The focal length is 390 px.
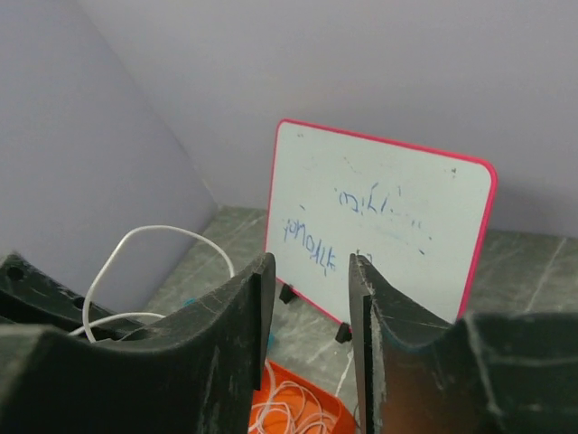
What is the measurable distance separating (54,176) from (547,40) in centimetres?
80.9

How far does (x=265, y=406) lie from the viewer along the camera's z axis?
1.993 ft

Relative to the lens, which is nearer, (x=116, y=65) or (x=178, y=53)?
(x=178, y=53)

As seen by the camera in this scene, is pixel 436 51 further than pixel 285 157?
No

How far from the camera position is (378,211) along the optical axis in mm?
541

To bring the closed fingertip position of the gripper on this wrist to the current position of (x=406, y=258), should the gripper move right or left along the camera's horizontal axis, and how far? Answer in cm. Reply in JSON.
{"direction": "right", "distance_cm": 14.8}

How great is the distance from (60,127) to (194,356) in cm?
82.3

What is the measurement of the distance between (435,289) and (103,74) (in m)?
0.744

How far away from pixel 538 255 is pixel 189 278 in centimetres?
70.1

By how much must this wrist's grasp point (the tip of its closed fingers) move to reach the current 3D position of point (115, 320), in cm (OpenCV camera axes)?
(-9.8, 3.5, 6.2)

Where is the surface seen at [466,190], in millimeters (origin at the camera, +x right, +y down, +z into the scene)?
(204, -31, 432)

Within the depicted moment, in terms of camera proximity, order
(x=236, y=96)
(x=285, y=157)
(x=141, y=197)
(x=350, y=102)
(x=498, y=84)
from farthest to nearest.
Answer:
(x=141, y=197) > (x=236, y=96) > (x=285, y=157) > (x=350, y=102) > (x=498, y=84)

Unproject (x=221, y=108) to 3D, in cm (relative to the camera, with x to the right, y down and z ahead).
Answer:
(-13.2, -21.6, 79.7)

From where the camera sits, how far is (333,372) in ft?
1.981

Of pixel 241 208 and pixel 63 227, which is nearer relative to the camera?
pixel 63 227

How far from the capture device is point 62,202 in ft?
2.526

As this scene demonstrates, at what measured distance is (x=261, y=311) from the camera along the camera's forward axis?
0.120 metres

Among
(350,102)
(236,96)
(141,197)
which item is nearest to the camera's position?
(350,102)

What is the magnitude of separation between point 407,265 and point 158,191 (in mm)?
633

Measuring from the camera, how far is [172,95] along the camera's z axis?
843 mm

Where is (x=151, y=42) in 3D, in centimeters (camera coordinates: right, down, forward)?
(-25.6, -32.5, 75.5)

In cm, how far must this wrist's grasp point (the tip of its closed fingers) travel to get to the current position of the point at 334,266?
48.2

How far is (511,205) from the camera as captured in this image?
611 millimetres

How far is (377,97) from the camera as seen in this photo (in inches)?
23.54

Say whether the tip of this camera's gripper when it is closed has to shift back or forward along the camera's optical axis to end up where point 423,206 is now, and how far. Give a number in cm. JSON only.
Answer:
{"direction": "forward", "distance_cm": 33.2}

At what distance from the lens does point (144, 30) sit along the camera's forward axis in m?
0.739

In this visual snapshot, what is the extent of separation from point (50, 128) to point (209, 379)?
2.669 ft
